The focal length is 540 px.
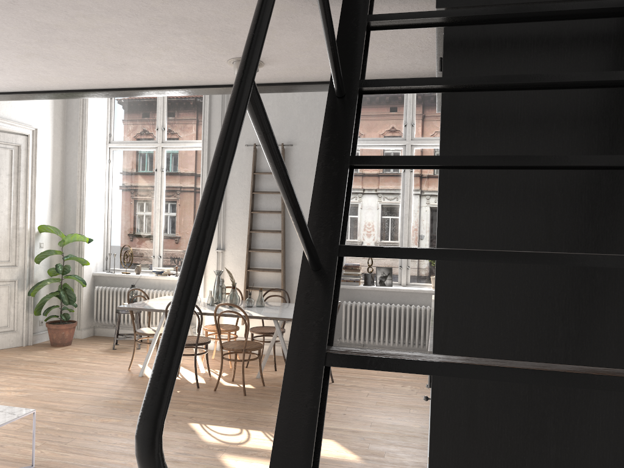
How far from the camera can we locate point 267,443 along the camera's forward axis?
13.7ft

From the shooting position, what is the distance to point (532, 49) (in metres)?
1.56

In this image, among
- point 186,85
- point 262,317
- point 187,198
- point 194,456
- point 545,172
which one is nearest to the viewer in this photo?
point 545,172

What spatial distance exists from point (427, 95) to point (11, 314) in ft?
20.4

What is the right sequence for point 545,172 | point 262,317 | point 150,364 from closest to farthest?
1. point 545,172
2. point 262,317
3. point 150,364

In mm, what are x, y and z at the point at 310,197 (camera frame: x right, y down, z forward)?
(-20, -542, 7049)

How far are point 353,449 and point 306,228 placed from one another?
350 cm

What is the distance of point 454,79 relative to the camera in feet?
4.46

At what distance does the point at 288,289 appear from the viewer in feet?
23.4

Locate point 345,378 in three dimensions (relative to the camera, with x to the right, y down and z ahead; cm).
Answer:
(38, 158, 614)

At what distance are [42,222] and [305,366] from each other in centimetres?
742

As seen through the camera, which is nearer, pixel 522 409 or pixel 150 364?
pixel 522 409

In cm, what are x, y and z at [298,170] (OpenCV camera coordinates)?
(-17, -90, 708)

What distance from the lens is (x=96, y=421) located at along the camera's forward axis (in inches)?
178

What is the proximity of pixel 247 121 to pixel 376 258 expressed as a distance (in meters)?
2.53

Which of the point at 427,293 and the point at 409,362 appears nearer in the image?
the point at 409,362

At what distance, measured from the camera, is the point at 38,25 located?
2238mm

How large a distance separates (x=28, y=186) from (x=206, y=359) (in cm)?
354

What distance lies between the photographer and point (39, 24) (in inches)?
87.6

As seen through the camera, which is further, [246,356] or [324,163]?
[246,356]

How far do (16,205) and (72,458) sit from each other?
444 centimetres

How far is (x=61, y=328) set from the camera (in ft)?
23.6

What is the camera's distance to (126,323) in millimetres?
7775
